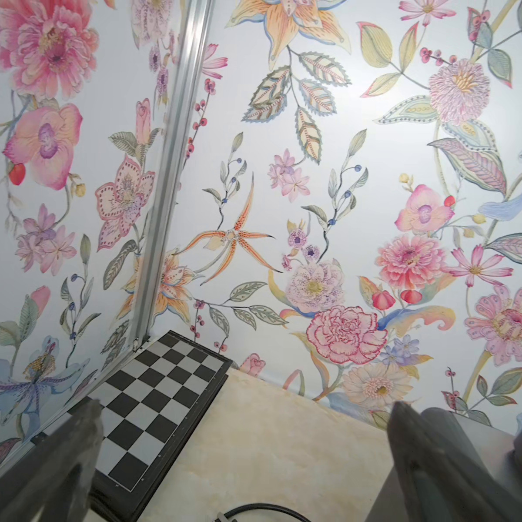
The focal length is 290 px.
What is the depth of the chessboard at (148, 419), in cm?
46.7
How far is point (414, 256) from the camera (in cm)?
56.0
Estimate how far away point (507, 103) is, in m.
0.479
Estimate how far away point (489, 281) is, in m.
0.545
